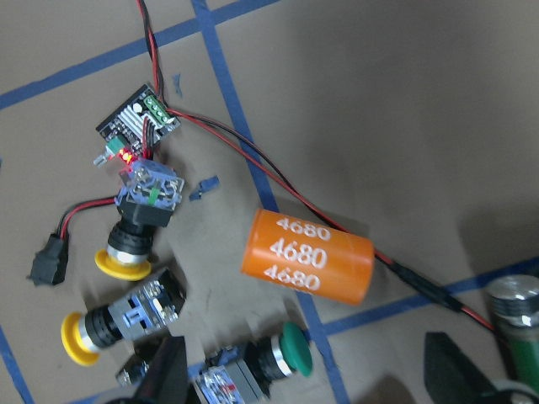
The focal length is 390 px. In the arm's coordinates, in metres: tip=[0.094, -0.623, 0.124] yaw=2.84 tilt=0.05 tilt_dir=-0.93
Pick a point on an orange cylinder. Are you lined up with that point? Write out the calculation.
Orange cylinder: at (309, 257)
Where the gripper would land: (298, 282)
Error right in the image ≈ 0.006 m
Error up in the image ≈ 0.017 m
Image right, in the arm's axes = (cos(yaw), sin(yaw)) = (cos(2.84), sin(2.84)) = (-0.955, 0.297)
Image up, in the arm's axes = (-sin(yaw), cos(yaw)) = (-0.297, -0.955)
Move = error right × image right + error up × image up = 0.006 × (-0.955, 0.297) + 0.017 × (-0.297, -0.955) = (-0.011, -0.014) m
New position = tip + move = (0.094, -0.623) + (-0.011, -0.014) = (0.083, -0.637) m
Distance to move = √((-0.011)² + (-0.014)²) = 0.018 m
Lined up (within 0.02 m)? 0.018 < 0.02, so yes
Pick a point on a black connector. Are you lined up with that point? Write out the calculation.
Black connector: at (49, 264)
Where the gripper would land: (298, 282)
Error right in the image ≈ -0.183 m
Error up in the image ≈ 0.006 m
Image right, in the arm's axes = (cos(yaw), sin(yaw)) = (cos(2.84), sin(2.84)) = (-0.955, 0.297)
Image up, in the arm's axes = (-sin(yaw), cos(yaw)) = (-0.297, -0.955)
Move = error right × image right + error up × image up = -0.183 × (-0.955, 0.297) + 0.006 × (-0.297, -0.955) = (0.173, -0.060) m
New position = tip + move = (0.094, -0.623) + (0.173, -0.060) = (0.267, -0.683) m
Distance to move = √(0.173² + (-0.060)²) = 0.183 m
Lined up (within 0.02 m)? 0.183 ≥ 0.02, so no
